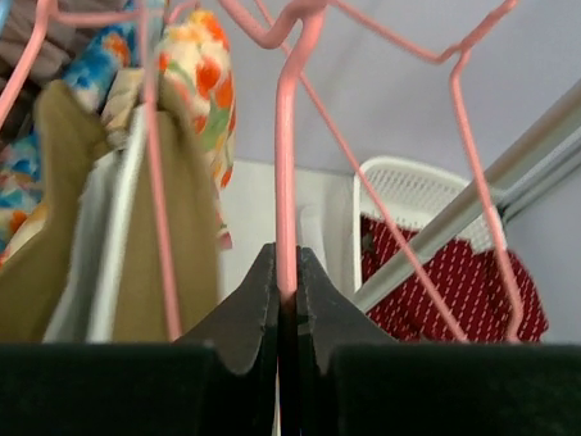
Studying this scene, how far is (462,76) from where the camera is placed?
24.65 inches

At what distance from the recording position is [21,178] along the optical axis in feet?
0.912

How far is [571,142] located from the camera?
77.1cm

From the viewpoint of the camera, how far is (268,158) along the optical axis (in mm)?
741

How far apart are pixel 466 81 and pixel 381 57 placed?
0.426 ft

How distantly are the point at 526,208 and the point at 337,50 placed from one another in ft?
1.672

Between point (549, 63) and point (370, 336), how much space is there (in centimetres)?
66.0

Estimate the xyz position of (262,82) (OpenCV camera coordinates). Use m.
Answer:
(-0.034, -0.166, 0.608)

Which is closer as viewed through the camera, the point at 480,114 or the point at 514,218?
the point at 480,114

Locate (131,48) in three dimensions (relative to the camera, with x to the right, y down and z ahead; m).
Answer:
(-0.112, -0.120, 0.348)

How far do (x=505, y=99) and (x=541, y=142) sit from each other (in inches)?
16.31

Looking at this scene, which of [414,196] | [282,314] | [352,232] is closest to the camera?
[282,314]

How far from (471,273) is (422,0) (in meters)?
0.339

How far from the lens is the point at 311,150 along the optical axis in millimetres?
730

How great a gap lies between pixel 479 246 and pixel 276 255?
0.706 meters

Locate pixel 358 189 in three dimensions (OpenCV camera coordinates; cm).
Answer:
(9.4, -4.1, 69.0)

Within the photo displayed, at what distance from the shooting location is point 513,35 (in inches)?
22.70

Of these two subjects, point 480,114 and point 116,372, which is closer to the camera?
point 116,372

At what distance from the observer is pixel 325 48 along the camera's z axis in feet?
1.863

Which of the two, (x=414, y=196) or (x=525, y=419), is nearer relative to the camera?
(x=525, y=419)

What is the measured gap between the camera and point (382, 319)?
61.0cm

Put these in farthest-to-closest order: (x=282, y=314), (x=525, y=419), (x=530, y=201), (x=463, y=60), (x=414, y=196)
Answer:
(x=530, y=201) > (x=414, y=196) > (x=463, y=60) > (x=282, y=314) > (x=525, y=419)

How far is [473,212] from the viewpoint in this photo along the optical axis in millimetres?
366
